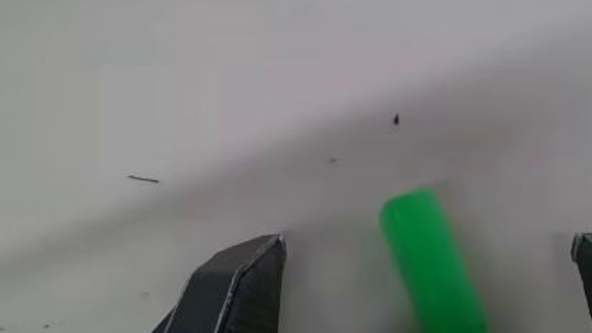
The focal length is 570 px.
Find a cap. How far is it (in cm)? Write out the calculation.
Position in the image: (438, 280)
Opposite edges: (408, 295), (467, 273)
Span in the image = sqrt((467 - 408)^2 + (295 - 273)^2) = 63 px
Real span ≈ 1.1 cm
Depth = focal length * real span / span in the image = 570 * 1.1 / 63 = 10.0 cm
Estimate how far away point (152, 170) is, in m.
0.121
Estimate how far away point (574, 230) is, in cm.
11.5
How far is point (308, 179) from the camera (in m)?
0.118
